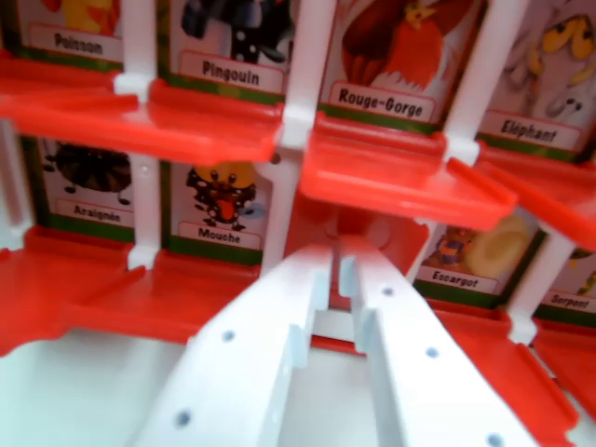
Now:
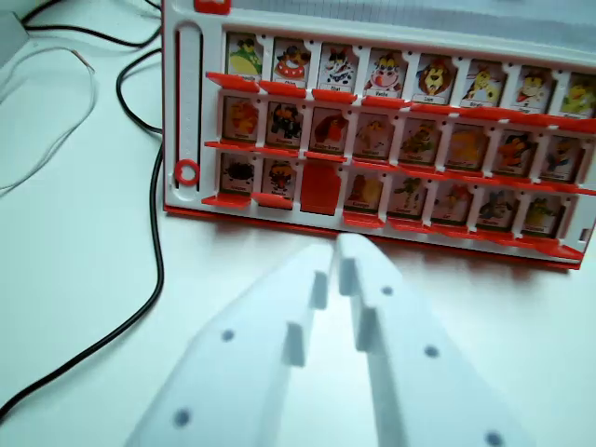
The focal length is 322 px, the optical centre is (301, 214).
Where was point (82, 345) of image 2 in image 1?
out of view
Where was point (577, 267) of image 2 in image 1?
out of view
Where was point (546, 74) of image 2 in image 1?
out of view
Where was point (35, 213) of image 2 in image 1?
out of view
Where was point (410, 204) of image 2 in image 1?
[594, 286]
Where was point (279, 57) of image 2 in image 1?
out of view
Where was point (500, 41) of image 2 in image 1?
out of view
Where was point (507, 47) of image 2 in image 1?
out of view
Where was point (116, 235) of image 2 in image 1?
out of view
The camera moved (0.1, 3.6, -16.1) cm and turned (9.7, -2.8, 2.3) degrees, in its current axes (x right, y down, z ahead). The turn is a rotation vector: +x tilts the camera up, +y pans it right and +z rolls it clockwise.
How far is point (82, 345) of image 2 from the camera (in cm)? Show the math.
Same point in image 1: out of view, so can't triangulate
Depth by eye ≈ 20.2 cm
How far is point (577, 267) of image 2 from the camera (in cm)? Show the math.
Same point in image 1: out of view, so can't triangulate
Depth by eye ≈ 22.7 cm
